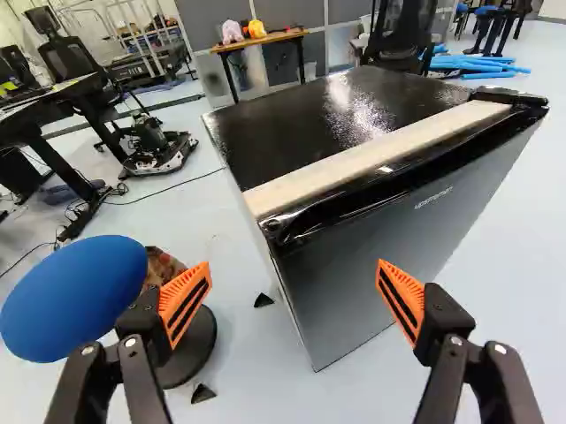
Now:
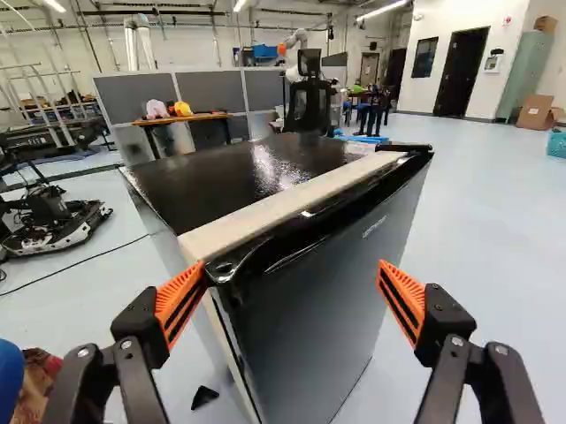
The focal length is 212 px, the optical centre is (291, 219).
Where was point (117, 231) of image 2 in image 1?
[203, 161]
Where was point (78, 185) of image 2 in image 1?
[170, 115]
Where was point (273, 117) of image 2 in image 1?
[357, 31]
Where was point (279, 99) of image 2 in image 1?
[367, 6]
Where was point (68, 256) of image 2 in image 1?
[169, 179]
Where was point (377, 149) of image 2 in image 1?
[471, 98]
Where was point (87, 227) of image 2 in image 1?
[180, 155]
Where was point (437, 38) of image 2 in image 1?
out of view
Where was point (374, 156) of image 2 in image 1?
[465, 108]
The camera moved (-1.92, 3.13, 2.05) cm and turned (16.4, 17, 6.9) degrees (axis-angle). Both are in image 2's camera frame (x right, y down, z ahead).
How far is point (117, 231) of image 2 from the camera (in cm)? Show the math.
Same point in image 1: (203, 161)
Lens distortion: small
Without the rotation = (203, 161) rotated by (-16.4, -17, -6.9) degrees = (117, 235)
Disparity in y = 235 − 231 = 4 px, too small to triangulate
Depth by eye ≈ 168.4 cm
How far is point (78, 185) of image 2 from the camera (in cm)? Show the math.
Same point in image 1: (170, 115)
Lens distortion: small
Without the rotation = (170, 115) rotated by (-16.4, -17, -6.9) degrees = (74, 187)
Disparity in x = 74 − 78 = -4 px, too small to triangulate
Depth by eye ≈ 270.0 cm
